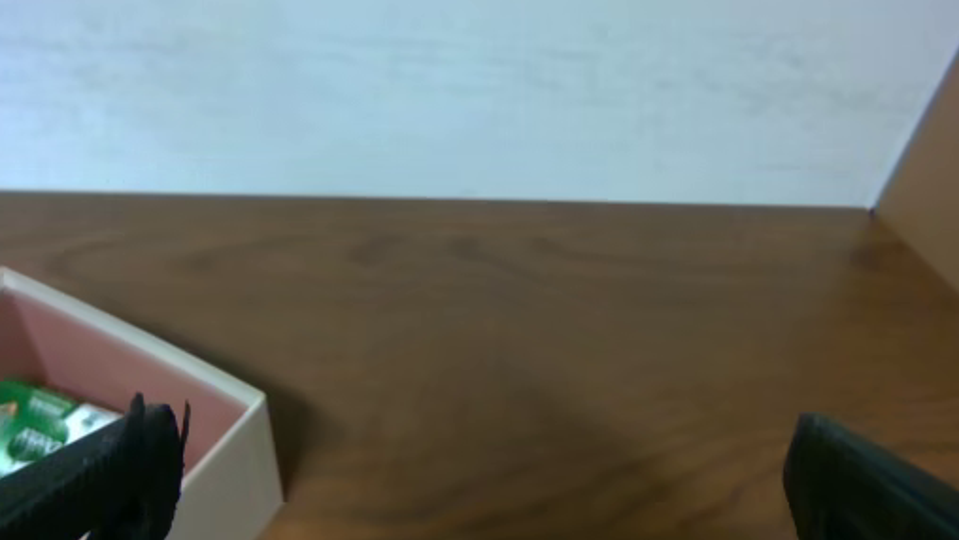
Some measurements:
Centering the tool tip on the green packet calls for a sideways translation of 256 mm left.
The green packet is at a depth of 338 mm.
